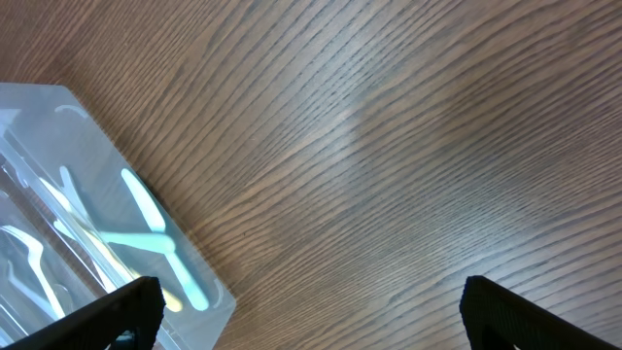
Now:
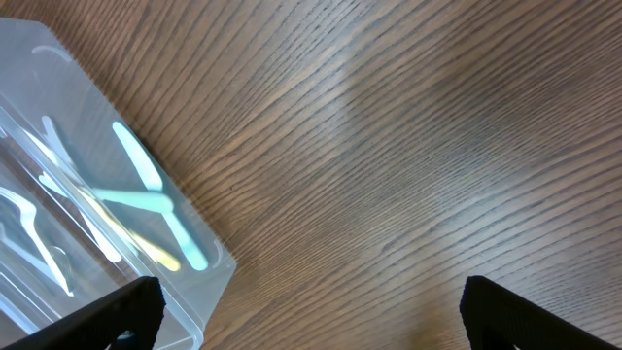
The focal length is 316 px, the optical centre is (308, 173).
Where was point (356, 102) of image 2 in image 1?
[367, 160]
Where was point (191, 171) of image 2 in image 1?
[207, 216]
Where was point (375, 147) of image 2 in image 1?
[384, 202]
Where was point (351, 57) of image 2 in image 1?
[363, 120]
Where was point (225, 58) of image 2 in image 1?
[248, 115]
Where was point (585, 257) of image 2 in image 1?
[592, 319]
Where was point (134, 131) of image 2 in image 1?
[156, 176]
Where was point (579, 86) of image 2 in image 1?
[575, 156]
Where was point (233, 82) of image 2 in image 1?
[253, 136]
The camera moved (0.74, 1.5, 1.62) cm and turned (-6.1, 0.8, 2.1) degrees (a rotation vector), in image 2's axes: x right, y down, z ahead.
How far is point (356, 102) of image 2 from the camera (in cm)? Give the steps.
Same point in image 1: (367, 160)
Lens distortion: small
With the camera's turn undone = (367, 160) rotated by (6.1, -0.8, -2.1) degrees = (362, 124)
Shift in y = 124 - 102 = 22 px
Pixels from centre = 124 - 173 = -49 px
Depth = (focal length * move down - pixels from centre * move ahead) / shift = (316 * 1.5 - (-49) * 1.62) / 22 = (474 - (-79.38)) / 22 = 553.38 / 22 = 25.2 cm
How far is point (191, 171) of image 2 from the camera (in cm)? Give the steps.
Same point in image 1: (207, 216)
Lens distortion: small
With the camera's turn undone = (207, 216) rotated by (6.1, -0.8, -2.1) degrees = (204, 186)
Shift in y = 186 - 171 = 15 px
Pixels from centre = 186 - 173 = 13 px
Depth = (focal length * move down - pixels from centre * move ahead) / shift = (316 * 1.5 - 13 * 1.62) / 15 = (474 - 21.06) / 15 = 452.94 / 15 = 30.2 cm
